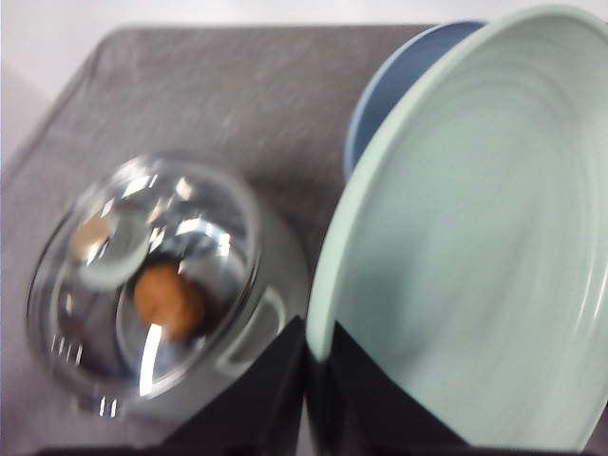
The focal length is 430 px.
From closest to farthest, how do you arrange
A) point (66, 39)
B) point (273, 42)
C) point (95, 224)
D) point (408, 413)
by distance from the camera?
1. point (408, 413)
2. point (95, 224)
3. point (273, 42)
4. point (66, 39)

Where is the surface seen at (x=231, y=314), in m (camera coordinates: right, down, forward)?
(-0.062, 0.068, 0.330)

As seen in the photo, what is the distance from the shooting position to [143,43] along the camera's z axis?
825 mm

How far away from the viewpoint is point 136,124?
2.338 ft

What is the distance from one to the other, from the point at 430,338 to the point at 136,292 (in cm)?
33.8

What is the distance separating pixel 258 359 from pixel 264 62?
0.66 metres

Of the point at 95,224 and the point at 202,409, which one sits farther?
the point at 95,224

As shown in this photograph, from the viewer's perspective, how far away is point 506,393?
0.19 meters

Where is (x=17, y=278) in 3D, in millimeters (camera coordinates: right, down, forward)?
(-437, 78, 639)

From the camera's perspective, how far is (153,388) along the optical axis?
322 millimetres

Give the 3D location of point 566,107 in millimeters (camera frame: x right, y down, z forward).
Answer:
(100, -47, 170)

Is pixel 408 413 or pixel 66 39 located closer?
pixel 408 413

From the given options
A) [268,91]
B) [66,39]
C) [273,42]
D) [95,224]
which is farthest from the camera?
[66,39]

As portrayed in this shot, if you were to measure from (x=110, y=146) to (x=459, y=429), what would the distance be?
0.69 m

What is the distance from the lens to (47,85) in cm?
134.6

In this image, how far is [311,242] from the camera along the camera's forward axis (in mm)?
495

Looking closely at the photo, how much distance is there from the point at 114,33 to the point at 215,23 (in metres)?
0.26

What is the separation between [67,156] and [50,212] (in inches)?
4.38

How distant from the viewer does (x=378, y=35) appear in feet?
2.02

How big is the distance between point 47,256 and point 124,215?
0.431ft

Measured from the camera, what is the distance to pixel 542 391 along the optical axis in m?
0.20

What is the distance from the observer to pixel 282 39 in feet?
2.25

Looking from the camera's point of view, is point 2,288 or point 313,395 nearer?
point 313,395
